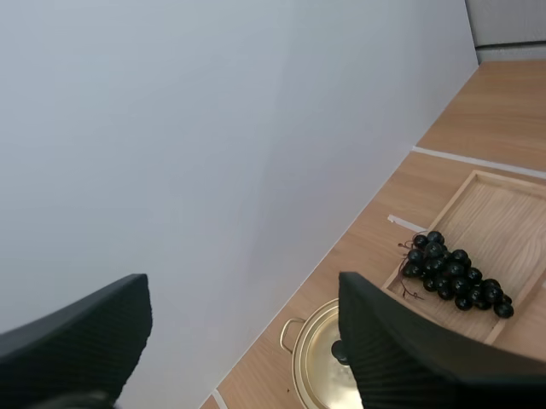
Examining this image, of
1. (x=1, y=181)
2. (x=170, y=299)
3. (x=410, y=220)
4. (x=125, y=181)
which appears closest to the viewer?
(x=1, y=181)

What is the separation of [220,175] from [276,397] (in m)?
0.367

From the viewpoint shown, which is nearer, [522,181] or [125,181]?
[125,181]

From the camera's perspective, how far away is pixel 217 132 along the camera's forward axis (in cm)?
44.8

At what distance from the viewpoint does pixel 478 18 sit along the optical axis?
0.667 meters

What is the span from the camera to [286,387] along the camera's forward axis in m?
0.530

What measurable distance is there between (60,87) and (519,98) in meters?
0.741

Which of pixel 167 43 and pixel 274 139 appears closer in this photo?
pixel 167 43

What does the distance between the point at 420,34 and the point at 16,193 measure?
66.6 centimetres

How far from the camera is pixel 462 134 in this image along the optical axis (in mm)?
643

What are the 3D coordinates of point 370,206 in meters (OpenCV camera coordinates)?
(0.183, 0.009, 0.661)

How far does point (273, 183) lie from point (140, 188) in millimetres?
200

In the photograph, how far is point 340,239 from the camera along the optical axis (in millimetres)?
654

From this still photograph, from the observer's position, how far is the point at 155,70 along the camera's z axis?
383 millimetres

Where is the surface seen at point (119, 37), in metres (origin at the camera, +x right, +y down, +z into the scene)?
(-0.171, -0.178, 0.353)

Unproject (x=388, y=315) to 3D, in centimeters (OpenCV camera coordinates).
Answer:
(2.6, 2.7, 7.8)

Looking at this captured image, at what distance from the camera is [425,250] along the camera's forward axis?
0.474 metres

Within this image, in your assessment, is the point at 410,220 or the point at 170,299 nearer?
the point at 170,299

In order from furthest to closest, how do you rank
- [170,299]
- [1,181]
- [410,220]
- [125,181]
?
1. [410,220]
2. [170,299]
3. [125,181]
4. [1,181]

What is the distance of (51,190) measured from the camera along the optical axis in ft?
1.186

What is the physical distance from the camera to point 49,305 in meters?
0.397

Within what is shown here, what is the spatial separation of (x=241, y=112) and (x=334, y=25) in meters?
0.202

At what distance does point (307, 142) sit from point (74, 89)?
0.326m
